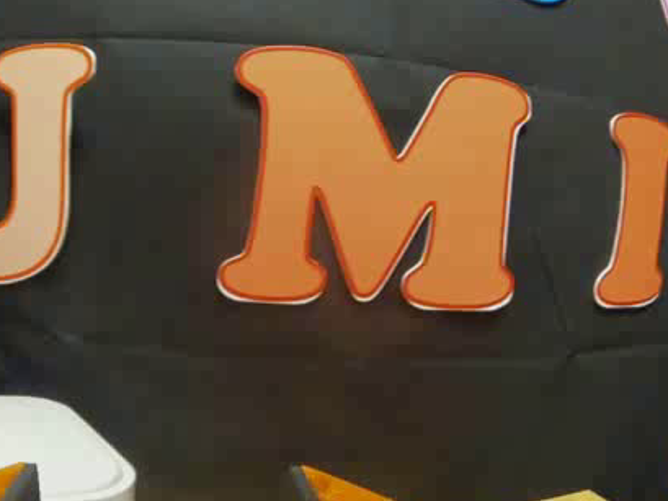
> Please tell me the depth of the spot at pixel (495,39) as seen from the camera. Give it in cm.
Roughly 60.7 cm from the viewpoint.
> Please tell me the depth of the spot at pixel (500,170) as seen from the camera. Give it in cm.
Roughly 61.1 cm from the viewpoint.
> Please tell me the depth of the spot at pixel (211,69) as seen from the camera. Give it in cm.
Roughly 55.0 cm from the viewpoint.
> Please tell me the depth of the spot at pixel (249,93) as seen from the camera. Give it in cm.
Roughly 55.9 cm from the viewpoint.
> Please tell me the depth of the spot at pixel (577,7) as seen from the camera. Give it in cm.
Roughly 62.5 cm from the viewpoint.
